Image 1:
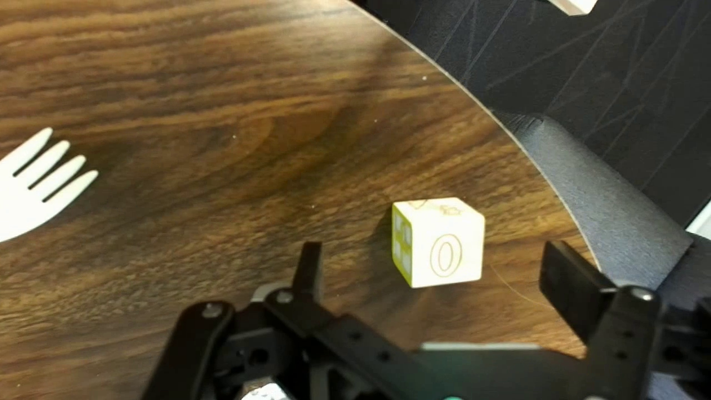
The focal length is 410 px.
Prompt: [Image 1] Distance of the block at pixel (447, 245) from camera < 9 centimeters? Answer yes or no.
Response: no

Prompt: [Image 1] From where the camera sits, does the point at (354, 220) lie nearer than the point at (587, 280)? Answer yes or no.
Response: no

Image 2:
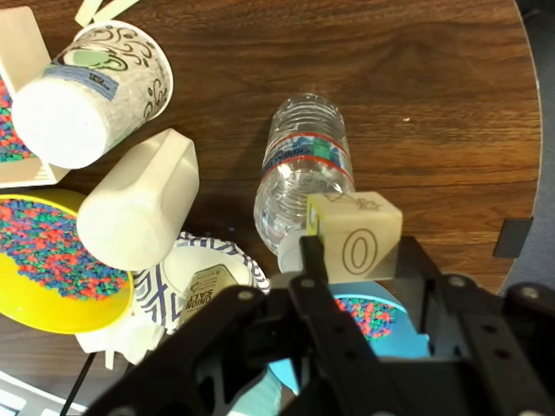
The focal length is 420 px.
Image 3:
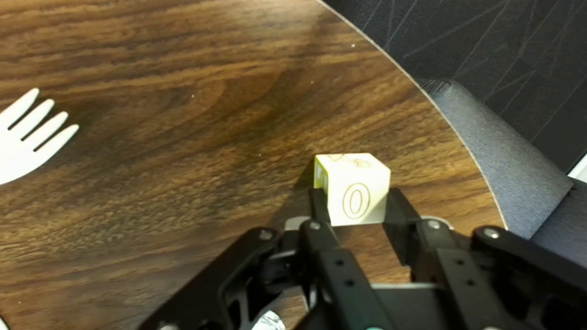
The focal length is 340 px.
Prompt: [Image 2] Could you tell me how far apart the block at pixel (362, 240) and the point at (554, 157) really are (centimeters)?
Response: 115.4

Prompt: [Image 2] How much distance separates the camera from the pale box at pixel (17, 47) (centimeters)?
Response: 33.0

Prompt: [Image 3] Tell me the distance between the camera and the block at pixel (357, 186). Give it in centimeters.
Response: 15.7

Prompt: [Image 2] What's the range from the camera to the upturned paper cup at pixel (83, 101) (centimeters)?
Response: 26.9

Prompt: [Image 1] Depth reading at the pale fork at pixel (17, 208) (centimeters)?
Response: 15.1

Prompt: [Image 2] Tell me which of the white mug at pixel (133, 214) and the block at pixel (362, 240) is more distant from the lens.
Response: white mug

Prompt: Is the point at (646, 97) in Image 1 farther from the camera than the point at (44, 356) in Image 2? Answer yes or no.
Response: yes

